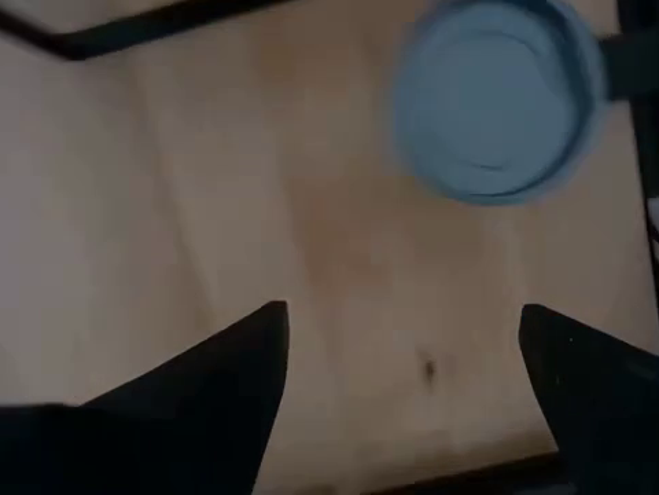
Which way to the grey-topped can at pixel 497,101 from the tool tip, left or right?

right

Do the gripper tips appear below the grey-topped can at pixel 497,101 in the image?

yes

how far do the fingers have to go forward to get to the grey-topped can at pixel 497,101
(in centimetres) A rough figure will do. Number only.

6

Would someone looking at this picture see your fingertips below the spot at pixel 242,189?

yes

